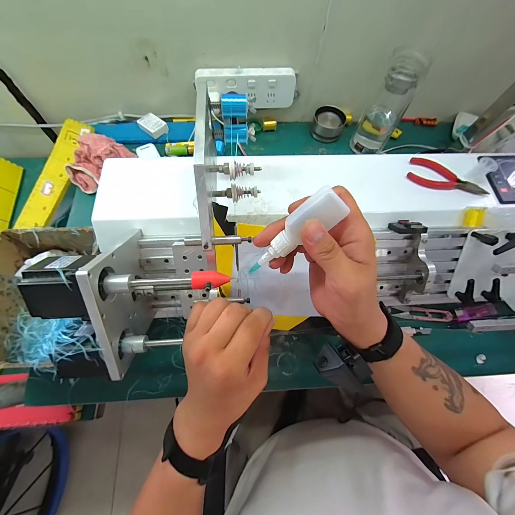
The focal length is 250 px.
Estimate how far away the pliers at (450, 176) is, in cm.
38.9
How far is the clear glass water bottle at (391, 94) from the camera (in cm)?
50.5
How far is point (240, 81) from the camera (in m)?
0.51
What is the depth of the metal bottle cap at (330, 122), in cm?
58.2
